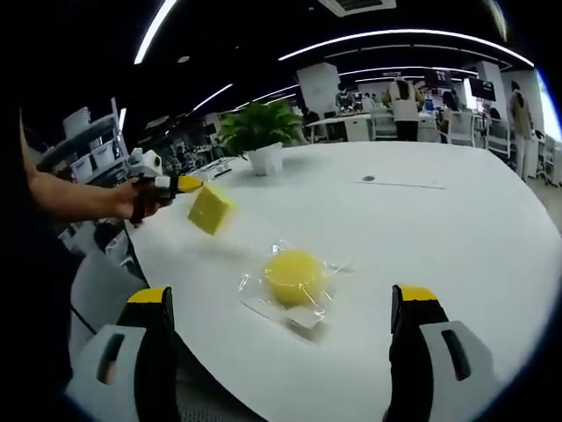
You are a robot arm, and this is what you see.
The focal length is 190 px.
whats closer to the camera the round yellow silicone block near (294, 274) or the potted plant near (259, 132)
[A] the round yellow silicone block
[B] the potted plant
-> A
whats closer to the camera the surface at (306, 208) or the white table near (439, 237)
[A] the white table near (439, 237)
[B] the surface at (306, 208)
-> A
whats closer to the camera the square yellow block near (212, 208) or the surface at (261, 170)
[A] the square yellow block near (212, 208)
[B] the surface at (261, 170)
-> A
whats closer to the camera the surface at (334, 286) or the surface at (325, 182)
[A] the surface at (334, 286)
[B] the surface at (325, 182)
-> A
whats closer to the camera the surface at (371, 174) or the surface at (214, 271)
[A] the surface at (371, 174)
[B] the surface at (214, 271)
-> B
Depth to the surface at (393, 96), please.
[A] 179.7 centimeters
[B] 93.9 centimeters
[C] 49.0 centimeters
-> A
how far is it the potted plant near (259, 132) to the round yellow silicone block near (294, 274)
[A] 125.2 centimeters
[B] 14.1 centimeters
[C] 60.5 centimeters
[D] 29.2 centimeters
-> C
